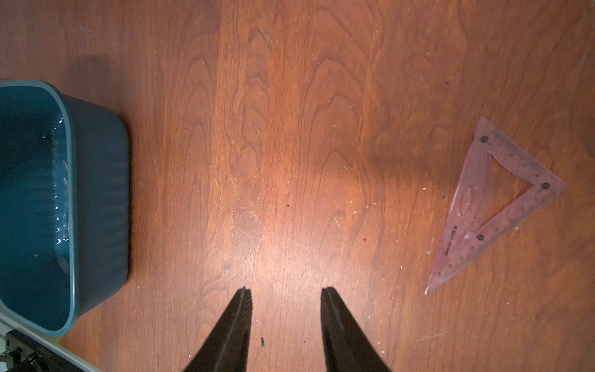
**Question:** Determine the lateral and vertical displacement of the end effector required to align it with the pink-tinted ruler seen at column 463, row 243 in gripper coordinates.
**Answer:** 5.2 inches right; 0.8 inches down

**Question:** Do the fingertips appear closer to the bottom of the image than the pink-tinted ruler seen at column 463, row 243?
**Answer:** Yes

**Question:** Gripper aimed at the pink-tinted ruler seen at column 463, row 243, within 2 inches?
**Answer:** No

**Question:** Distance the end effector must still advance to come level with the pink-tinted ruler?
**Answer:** 2.4 inches

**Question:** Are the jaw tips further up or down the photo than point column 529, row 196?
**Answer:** Down

